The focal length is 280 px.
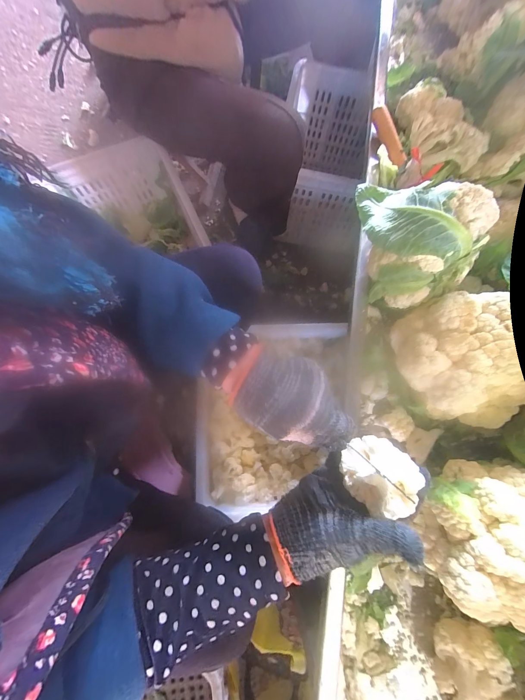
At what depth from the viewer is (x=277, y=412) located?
9.72 inches

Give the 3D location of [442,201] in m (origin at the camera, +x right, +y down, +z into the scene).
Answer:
(0.201, -0.166, 0.310)

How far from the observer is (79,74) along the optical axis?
3.414 ft

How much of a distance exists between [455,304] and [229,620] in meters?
0.406

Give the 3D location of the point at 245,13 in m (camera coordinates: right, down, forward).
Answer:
(-0.036, -0.708, 0.583)

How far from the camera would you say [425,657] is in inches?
13.76

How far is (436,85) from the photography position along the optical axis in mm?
468

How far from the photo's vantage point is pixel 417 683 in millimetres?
346

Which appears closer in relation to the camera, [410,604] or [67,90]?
[410,604]

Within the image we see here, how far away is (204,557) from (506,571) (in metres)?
0.289

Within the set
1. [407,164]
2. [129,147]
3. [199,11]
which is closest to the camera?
[407,164]

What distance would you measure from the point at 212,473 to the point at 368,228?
20.14 inches

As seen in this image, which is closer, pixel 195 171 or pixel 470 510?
pixel 470 510

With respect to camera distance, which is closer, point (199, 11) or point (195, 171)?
point (199, 11)

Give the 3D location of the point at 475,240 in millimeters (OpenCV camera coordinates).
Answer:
(242, -125, 315)

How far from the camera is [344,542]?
0.759 feet

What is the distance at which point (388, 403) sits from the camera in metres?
0.403

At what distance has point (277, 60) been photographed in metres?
0.925

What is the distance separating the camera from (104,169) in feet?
2.369

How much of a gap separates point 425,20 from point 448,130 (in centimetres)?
40.1

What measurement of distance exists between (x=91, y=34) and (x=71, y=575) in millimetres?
861

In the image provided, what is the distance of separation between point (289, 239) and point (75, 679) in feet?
3.111

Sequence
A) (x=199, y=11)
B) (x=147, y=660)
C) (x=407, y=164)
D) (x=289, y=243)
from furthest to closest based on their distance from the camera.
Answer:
(x=289, y=243)
(x=199, y=11)
(x=407, y=164)
(x=147, y=660)
